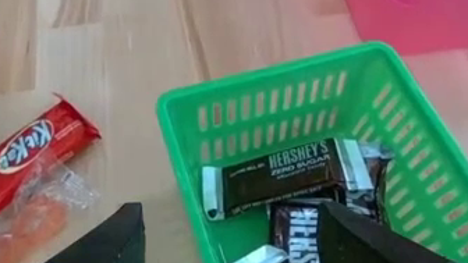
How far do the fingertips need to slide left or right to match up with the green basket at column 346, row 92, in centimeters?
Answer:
6.1cm right.
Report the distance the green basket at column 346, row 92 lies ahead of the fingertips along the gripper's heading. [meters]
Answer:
Roughly 0.124m.
